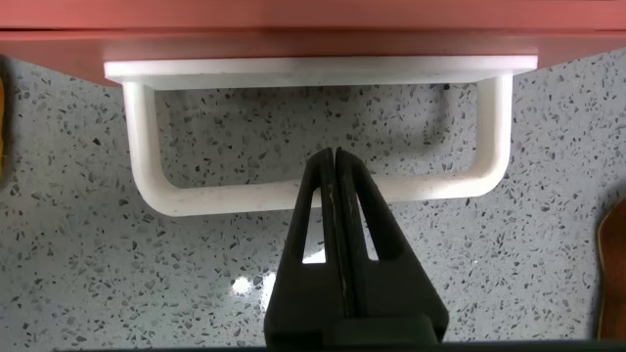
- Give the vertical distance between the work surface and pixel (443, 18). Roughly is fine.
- 0.08m
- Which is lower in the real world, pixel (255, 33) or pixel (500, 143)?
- Pixel (500, 143)
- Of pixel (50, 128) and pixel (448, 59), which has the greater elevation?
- Pixel (448, 59)
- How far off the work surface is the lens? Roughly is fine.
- 0.16m
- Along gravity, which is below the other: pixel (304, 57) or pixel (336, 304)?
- Pixel (304, 57)
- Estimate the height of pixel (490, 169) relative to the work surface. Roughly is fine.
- 0.04m
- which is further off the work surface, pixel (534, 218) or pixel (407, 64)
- Pixel (407, 64)
